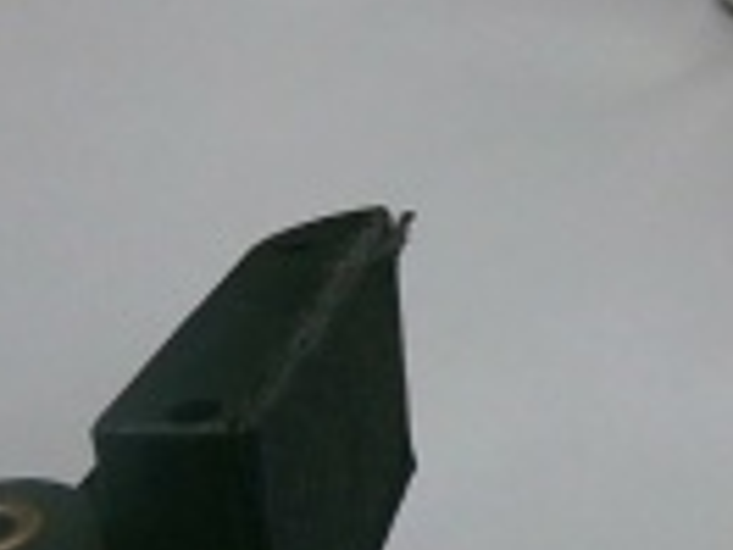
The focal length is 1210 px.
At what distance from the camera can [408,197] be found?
34.7cm

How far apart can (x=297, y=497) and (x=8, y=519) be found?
1.7cm

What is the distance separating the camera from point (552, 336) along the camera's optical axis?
11.89 inches

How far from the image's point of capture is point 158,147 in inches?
14.38

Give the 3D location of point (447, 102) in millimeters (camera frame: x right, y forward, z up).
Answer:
(26, 385, 53)

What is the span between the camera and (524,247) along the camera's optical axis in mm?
329

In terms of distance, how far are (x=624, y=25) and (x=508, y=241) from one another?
0.134 metres

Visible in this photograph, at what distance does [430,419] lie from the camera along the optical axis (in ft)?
0.927

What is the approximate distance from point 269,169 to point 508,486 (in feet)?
0.431

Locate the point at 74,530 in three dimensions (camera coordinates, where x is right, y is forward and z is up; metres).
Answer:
(-0.017, 0.079, -0.016)

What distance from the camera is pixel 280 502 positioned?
80mm

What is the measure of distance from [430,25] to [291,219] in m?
0.115

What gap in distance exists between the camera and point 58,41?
40.7 cm

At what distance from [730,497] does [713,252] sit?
89 mm

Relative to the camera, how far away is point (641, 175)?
0.355 metres

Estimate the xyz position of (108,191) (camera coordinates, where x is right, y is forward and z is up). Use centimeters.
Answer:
(-6.6, 35.0, 2.2)

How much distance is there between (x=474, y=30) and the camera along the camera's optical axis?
1.379ft
